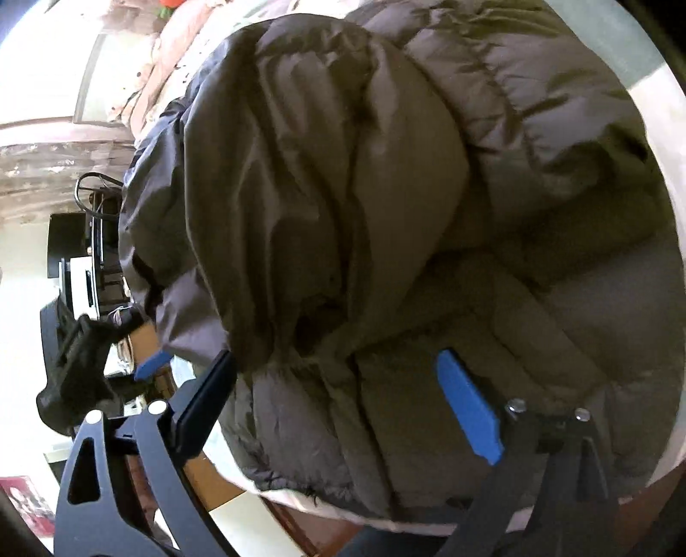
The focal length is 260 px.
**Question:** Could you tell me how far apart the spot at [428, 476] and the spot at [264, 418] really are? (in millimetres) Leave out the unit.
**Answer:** 228

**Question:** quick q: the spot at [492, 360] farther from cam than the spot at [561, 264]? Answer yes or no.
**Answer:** Yes

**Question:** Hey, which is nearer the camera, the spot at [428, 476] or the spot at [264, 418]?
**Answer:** spot at [428, 476]

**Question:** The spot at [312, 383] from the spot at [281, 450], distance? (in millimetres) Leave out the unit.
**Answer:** 135

